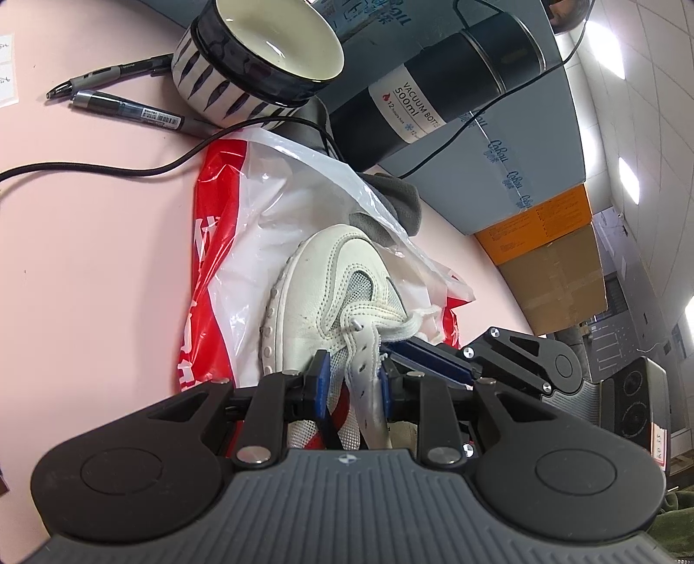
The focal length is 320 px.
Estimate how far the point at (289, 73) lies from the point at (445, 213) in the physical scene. The straight-line distance between the point at (445, 213) and the point at (289, 73) is 42.1 cm.
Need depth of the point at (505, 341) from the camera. Relative to the camera, the point at (505, 341) sits at a depth of 18.7 cm.
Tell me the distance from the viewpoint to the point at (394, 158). Looking through the camera, the point at (394, 158) is about 39.7 cm away.
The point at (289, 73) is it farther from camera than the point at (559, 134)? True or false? false
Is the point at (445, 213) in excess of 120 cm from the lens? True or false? false
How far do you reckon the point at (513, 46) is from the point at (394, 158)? The point at (513, 46) and the point at (394, 158) sit about 23.3 cm from each other.
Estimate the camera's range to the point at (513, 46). The camera's distance to the point at (513, 46) comes out to 17.3 cm.
